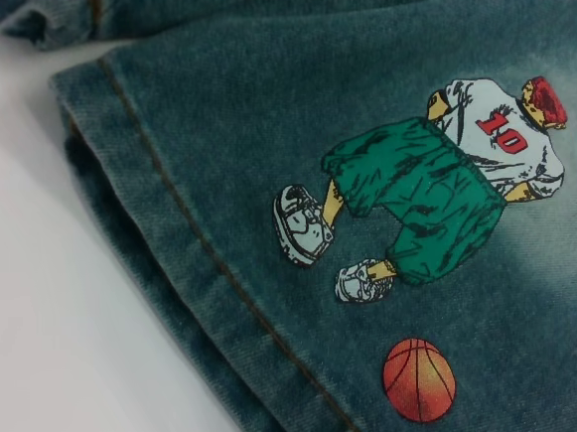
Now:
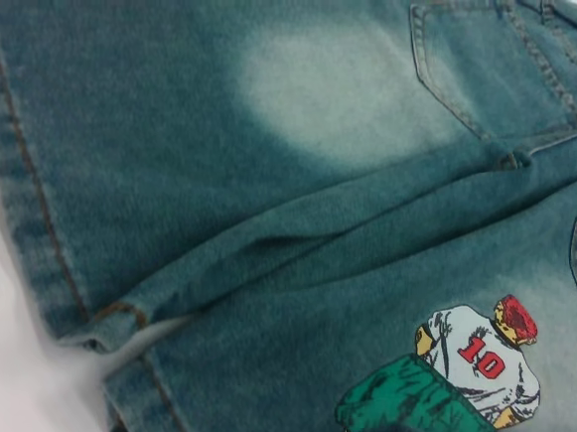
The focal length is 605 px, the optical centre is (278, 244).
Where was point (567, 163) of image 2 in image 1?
out of view
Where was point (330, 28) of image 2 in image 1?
out of view
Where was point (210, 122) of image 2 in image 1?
out of view
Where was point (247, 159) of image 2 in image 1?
out of view
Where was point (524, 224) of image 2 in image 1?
out of view
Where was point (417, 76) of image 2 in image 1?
out of view
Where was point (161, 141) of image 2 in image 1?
out of view
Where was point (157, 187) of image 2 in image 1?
out of view
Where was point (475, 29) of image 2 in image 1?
out of view
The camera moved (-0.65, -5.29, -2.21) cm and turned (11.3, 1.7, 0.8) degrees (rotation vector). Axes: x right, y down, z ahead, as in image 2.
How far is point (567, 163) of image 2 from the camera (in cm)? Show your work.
Same point in image 1: out of view, so can't triangulate
Depth by eye ≈ 37.5 cm
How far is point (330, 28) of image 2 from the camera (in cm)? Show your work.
Same point in image 1: out of view, so can't triangulate
Depth by eye ≈ 35.0 cm
